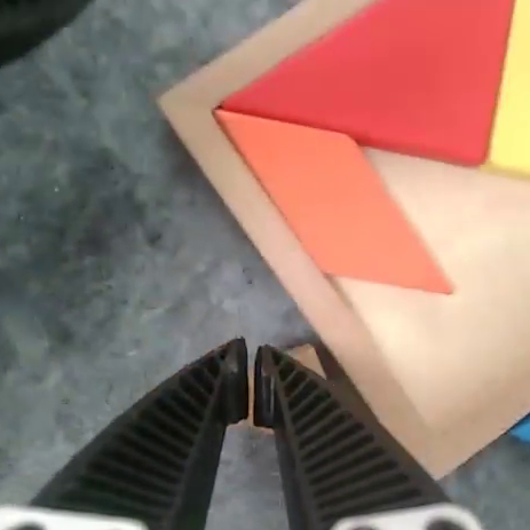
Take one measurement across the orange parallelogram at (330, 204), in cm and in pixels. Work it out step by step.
Real span ≈ 2.6 cm
Opposite edges: (292, 230), (377, 173)
Span in the image = √((377 − 292)² + (230 − 173)²) = 102 px
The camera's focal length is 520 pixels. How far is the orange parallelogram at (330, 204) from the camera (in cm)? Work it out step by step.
Depth = focal length × real span ÷ span in the image = 520 × 2.6 ÷ 102 = 13.3 cm
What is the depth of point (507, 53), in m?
0.14
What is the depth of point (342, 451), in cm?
9.1
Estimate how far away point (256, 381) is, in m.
0.12
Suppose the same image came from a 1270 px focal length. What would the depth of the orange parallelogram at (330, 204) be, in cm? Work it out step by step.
Depth = focal length × real span ÷ span in the image = 1270 × 2.6 ÷ 102 = 32.4 cm
